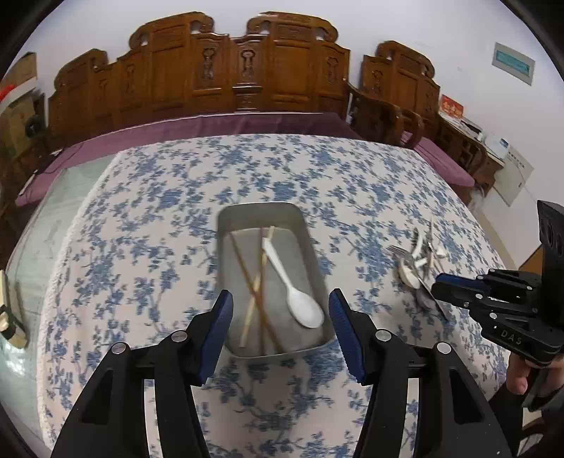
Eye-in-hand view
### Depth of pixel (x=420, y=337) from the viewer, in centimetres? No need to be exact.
25 cm

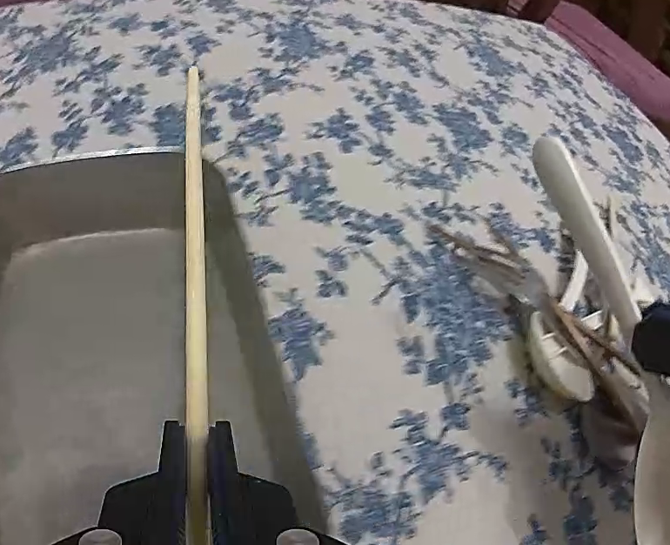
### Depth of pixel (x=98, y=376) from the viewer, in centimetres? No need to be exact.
22 cm

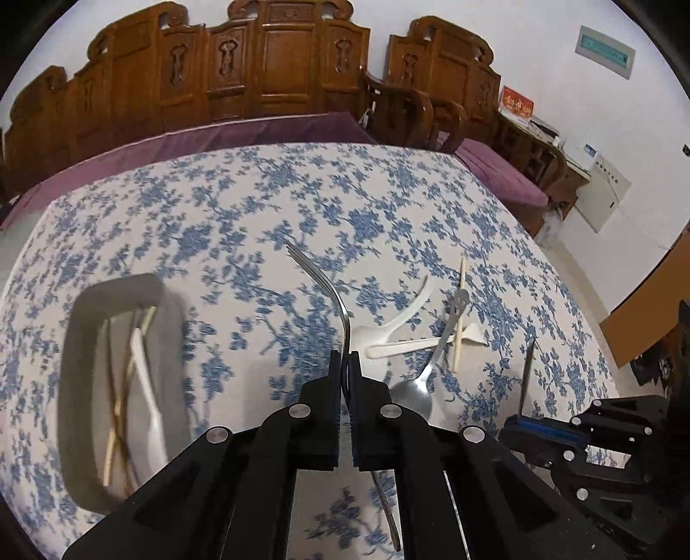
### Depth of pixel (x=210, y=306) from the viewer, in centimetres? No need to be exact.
25 cm

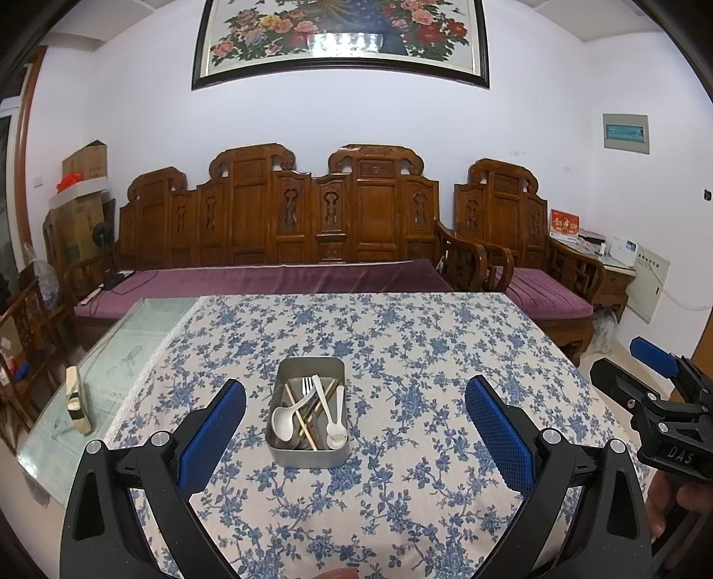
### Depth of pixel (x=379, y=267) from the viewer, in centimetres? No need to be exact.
139 cm

